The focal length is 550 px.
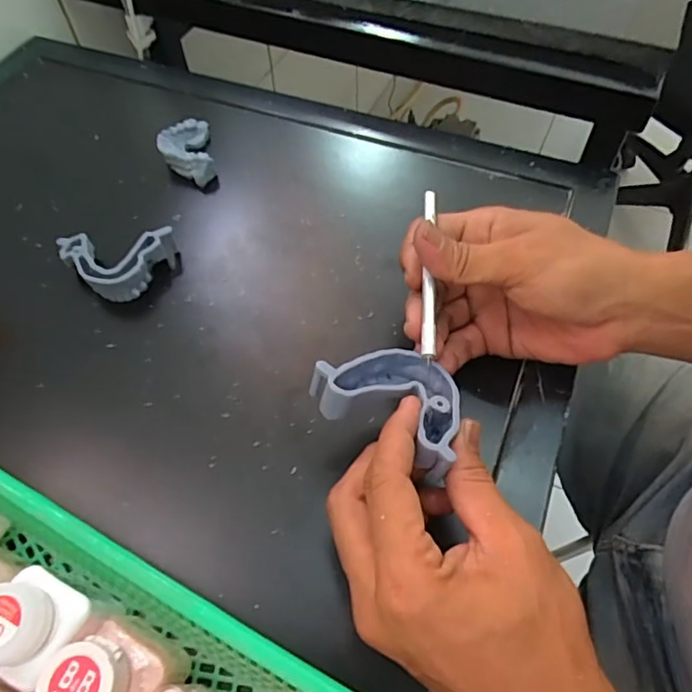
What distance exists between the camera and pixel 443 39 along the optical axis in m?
0.472

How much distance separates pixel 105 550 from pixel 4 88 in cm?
51.3

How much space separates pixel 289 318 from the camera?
384mm

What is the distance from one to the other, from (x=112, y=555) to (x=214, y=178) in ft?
1.030

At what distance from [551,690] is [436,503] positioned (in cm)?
9.5

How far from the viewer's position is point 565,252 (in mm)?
290

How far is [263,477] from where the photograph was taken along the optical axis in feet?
2.209

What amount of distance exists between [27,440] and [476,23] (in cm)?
64.2

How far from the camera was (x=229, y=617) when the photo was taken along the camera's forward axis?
0.766 feet

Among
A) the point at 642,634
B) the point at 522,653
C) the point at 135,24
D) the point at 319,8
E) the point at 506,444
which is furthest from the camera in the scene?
the point at 135,24

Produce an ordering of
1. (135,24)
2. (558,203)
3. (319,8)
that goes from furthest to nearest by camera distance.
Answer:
(135,24), (319,8), (558,203)

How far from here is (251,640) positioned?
22.8cm

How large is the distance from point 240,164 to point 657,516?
437 mm

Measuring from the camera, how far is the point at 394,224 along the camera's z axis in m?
0.432

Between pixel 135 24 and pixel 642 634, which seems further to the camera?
pixel 135 24

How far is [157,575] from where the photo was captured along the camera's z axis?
24.4cm

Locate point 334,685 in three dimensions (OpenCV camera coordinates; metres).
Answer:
(-0.005, 0.136, 0.220)

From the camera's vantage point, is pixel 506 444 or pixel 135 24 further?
pixel 135 24

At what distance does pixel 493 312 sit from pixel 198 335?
0.195 meters

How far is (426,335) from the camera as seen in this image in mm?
295

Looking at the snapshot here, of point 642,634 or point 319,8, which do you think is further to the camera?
point 319,8

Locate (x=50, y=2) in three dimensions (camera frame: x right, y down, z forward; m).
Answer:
(-0.324, -0.377, 0.605)

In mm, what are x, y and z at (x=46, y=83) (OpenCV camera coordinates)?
(-297, -260, 545)
